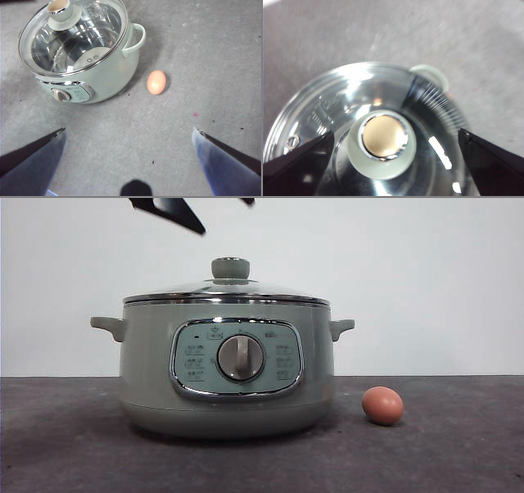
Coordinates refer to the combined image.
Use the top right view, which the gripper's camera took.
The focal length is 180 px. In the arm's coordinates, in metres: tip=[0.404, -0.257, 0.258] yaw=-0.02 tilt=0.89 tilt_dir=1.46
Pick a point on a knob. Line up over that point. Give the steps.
Knob: pixel (384, 143)
Spot straight below the gripper: (392, 150)
Gap right in the image ≈ -0.007 m
Gap up in the image ≈ 0.006 m
Image right, in the arm's axes = (cos(yaw), sin(yaw)) = (cos(-0.02), sin(-0.02)) = (1.000, -0.020)
Image up, in the arm's axes = (-sin(yaw), cos(yaw)) = (0.020, 1.000)
Move = gap right × image right + gap up × image up = -0.007 × (1.000, -0.020) + 0.006 × (0.020, 1.000) = (-0.007, 0.006) m
Target = tip + move = (0.404, -0.257) + (-0.007, 0.006) = (0.397, -0.251) m
Distance to move = √((-0.007)² + 0.006²) = 0.009 m
Lined up before the move (within 0.02 m)? 0.009 < 0.02, so yes
